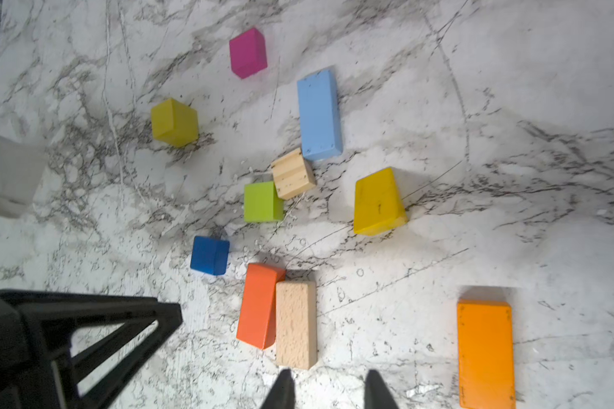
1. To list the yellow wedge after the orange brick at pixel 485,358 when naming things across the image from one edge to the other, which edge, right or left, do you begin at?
right
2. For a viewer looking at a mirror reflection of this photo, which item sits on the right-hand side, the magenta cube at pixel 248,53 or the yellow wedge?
the magenta cube
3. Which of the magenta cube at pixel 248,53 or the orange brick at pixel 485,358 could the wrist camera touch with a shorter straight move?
the orange brick
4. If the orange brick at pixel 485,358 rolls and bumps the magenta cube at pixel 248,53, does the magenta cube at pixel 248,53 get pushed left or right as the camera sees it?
left
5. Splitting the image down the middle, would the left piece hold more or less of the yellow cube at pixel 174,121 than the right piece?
more
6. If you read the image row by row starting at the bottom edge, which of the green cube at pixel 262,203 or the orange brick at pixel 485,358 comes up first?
the orange brick
